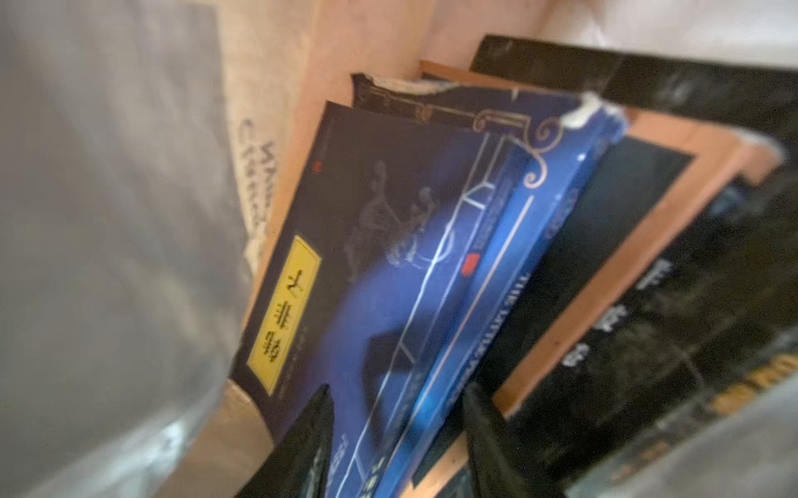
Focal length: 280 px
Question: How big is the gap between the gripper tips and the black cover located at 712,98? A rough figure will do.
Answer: My estimate: 5in.

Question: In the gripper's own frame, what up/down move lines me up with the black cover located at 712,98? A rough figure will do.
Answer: It's 3in up.

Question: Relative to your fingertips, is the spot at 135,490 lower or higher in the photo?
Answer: The spot at 135,490 is lower in the photo.

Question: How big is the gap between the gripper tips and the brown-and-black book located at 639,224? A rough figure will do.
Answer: My estimate: 3in.

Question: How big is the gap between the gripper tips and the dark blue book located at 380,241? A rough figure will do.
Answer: My estimate: 2in.

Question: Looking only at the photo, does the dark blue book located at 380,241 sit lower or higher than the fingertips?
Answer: In the photo, the dark blue book located at 380,241 appears higher than the fingertips.

